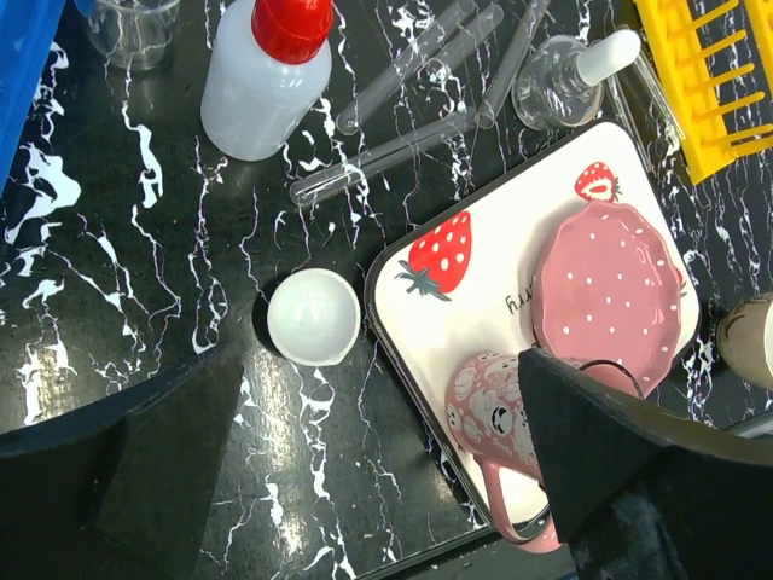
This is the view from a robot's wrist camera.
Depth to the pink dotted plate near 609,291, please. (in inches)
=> 18.1 inches
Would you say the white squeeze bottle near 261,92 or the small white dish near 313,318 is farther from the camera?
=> The small white dish
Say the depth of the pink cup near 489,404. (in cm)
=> 32.7 centimetres
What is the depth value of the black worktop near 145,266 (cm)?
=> 29.2 centimetres
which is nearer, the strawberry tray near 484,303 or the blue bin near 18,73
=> The blue bin
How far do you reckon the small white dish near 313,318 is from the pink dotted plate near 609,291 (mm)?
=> 299 millimetres
